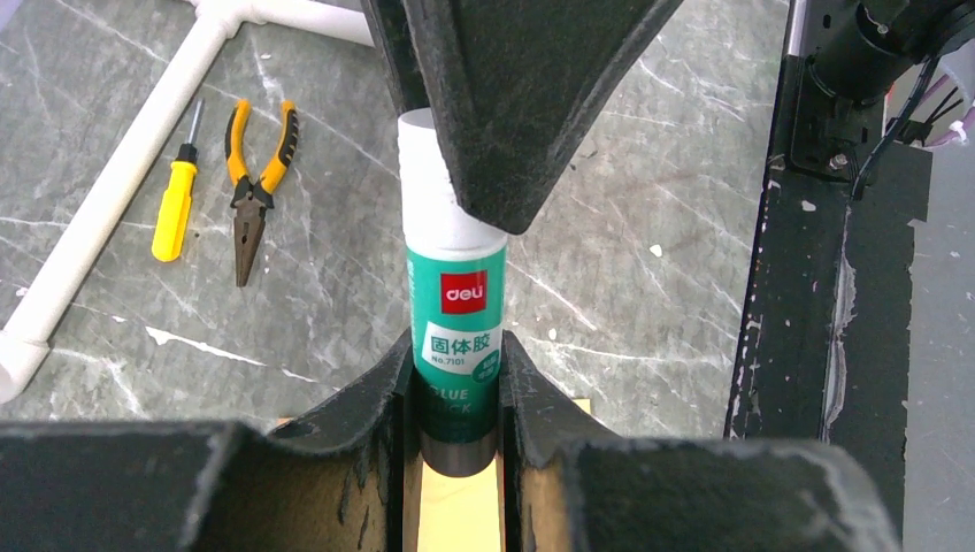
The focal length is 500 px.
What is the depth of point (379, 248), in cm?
39.3
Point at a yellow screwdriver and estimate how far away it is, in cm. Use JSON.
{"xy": [174, 209], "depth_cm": 39.0}
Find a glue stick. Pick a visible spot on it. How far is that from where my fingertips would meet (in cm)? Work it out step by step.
Where the fingertips would meet: pixel (465, 337), depth ≈ 14.9 cm
Glue stick: pixel (455, 246), depth ≈ 8.5 cm
Ahead = object depth - fingertip depth = 8.5 - 14.9 = -6.4 cm
Right of the fingertips ≈ 0.1 cm
Down from the fingertips ≈ -2.3 cm
Total distance = √(ahead² + right² + down²) = √((-6.4)² + 0.1² + (-2.3)²) = 6.8 cm
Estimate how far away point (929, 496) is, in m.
0.330
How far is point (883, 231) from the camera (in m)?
0.387
